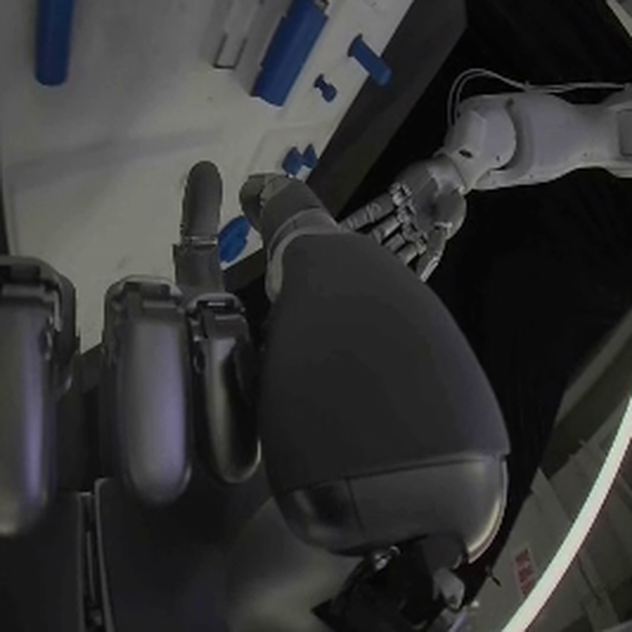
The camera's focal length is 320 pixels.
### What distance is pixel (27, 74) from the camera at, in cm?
I'd estimate 7.7 cm.

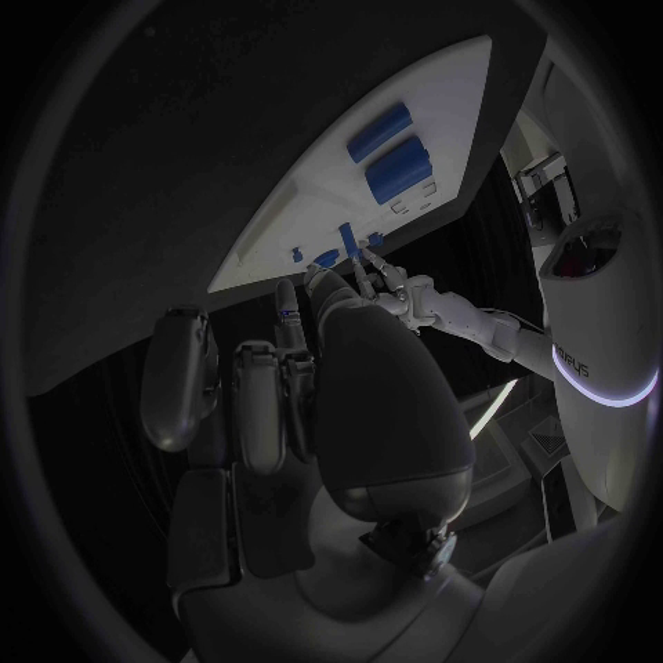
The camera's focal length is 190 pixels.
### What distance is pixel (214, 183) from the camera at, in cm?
I'd estimate 9.2 cm.

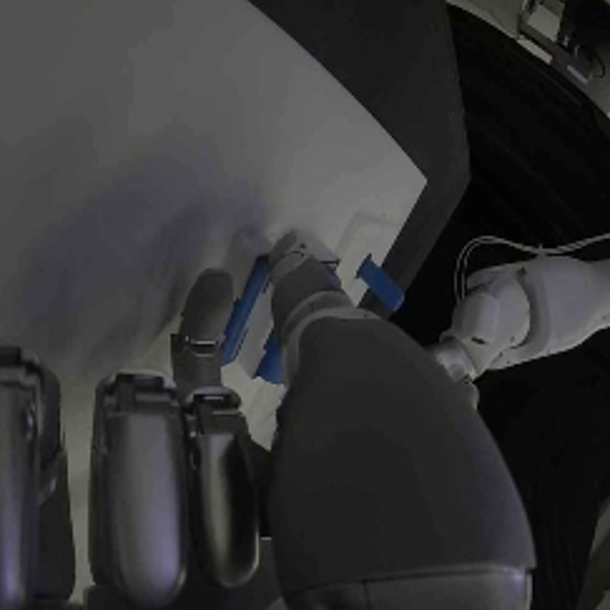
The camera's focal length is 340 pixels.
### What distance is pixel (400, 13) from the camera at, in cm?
I'd estimate 16.6 cm.

